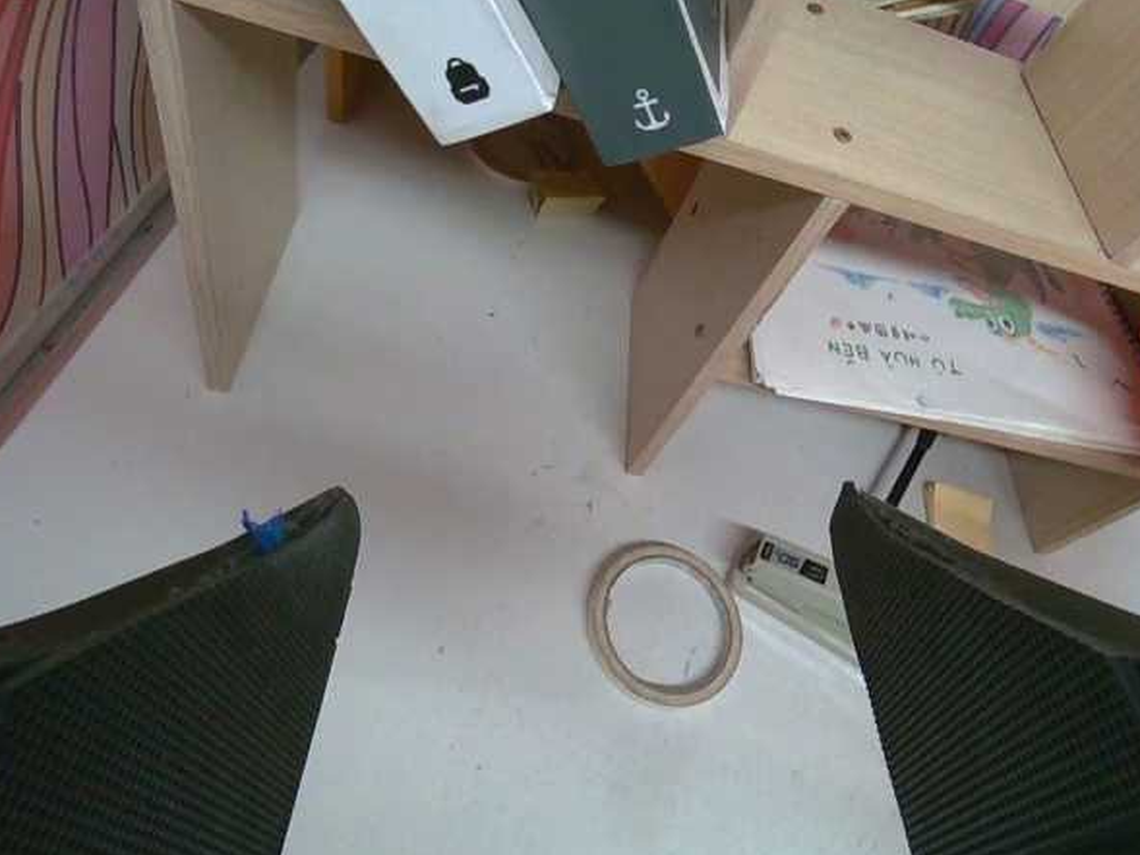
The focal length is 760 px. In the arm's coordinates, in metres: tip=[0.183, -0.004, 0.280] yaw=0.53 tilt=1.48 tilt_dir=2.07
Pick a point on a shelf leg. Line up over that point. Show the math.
Shelf leg: at (742, 235)
Spot straight below the gripper: (422, 755)
Error right in the image: about 0.110 m
Error up in the image: about 0.222 m
Image right, in the arm's axes = (cos(yaw), sin(yaw)) = (cos(0.53), sin(0.53)) = (0.863, 0.506)
Image up, in the arm's axes = (-sin(yaw), cos(yaw)) = (-0.506, 0.863)
Move = error right * image right + error up * image up = 0.110 * (0.863, 0.506) + 0.222 * (-0.506, 0.863) = (-0.017, 0.247) m
Goal = tip + move = (0.183, -0.004) + (-0.017, 0.247) = (0.166, 0.243) m
Distance to move = sqrt((-0.017)^2 + 0.247^2) = 0.248 m
Lined up already (within 0.02 m)? 0.248 >= 0.02, so no
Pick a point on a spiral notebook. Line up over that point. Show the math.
Spiral notebook: at (904, 318)
Spot straight below the gripper: (422, 755)
Error right in the image: about 0.228 m
Error up in the image: about 0.220 m
Image right, in the arm's axes = (cos(yaw), sin(yaw)) = (cos(0.53), sin(0.53)) = (0.863, 0.506)
Image up, in the arm's axes = (-sin(yaw), cos(yaw)) = (-0.506, 0.863)
Move = error right * image right + error up * image up = 0.228 * (0.863, 0.506) + 0.220 * (-0.506, 0.863) = (0.085, 0.305) m
Goal = tip + move = (0.183, -0.004) + (0.085, 0.305) = (0.268, 0.301) m
Distance to move = sqrt(0.085^2 + 0.305^2) = 0.317 m
Lined up already (within 0.02 m)? 0.317 >= 0.02, so no
